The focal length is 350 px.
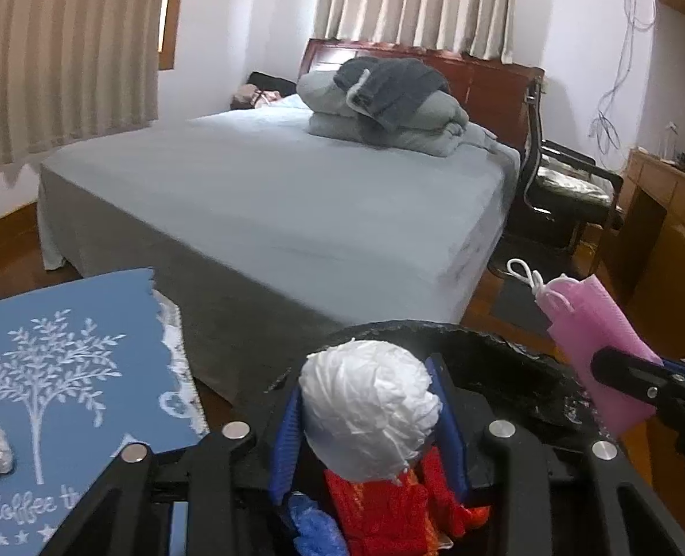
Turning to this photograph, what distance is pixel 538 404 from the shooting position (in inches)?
11.38

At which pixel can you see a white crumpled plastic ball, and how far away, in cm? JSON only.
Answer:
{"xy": [371, 410], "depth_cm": 9.0}

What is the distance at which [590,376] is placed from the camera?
13.9 centimetres

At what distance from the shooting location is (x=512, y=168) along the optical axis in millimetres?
1649

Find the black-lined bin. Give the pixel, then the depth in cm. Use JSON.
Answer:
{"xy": [483, 347], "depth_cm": 33.7}

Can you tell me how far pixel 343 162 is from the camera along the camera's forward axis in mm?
1113

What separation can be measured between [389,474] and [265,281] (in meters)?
0.481

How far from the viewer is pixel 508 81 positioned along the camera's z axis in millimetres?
1781

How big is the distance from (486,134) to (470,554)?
2.106m

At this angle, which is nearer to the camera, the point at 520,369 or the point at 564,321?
the point at 564,321

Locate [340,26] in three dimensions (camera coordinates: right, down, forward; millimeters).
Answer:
(-50, -1881, 2147)

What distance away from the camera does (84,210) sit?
35.05 inches

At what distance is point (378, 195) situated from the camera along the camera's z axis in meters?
0.846

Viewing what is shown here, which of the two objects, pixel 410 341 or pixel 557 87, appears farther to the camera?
pixel 557 87

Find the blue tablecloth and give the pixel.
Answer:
(58, 375)

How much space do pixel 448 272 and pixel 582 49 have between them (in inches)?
84.04

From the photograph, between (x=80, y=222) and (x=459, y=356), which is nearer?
(x=459, y=356)

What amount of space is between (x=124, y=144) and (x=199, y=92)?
4.565ft

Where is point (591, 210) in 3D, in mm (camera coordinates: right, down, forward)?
(1049, -285, 1200)

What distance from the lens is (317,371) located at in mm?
99
